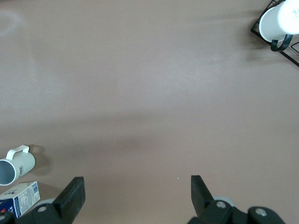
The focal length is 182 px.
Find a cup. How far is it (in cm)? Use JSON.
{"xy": [16, 165], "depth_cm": 54.8}
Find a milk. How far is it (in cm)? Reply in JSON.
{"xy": [18, 198], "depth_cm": 55.7}
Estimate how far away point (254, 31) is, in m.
0.560
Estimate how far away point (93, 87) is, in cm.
60.4
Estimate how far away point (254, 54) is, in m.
0.575
